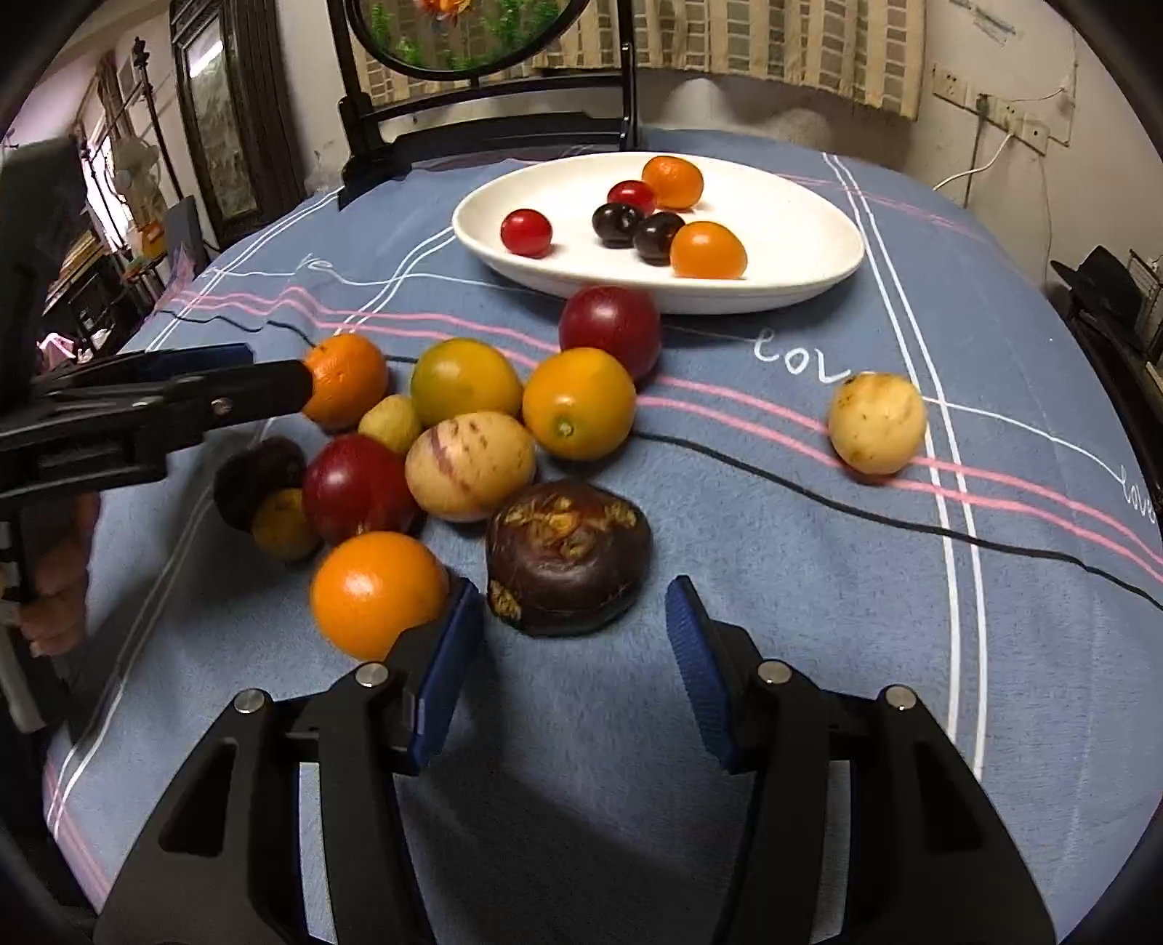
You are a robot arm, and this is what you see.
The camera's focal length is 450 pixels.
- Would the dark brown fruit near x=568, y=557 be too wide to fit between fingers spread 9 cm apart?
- No
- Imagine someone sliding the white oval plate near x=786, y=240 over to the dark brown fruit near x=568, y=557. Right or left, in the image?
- Left
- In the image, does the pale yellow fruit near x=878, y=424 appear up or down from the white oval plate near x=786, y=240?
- Down
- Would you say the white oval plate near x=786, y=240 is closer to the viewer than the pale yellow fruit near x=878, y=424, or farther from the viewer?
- Farther
